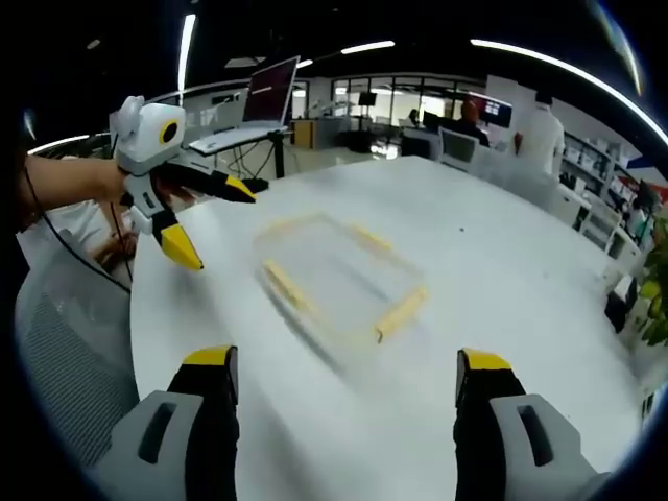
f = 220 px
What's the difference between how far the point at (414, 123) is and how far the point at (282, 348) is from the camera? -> 430.8 centimeters
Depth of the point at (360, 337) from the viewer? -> 21.8 centimeters
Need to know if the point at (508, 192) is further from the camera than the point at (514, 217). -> yes
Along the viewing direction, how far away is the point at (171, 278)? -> 26.7 centimeters
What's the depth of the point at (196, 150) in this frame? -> 49.7 centimeters
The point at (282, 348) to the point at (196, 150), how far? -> 62.3 centimeters
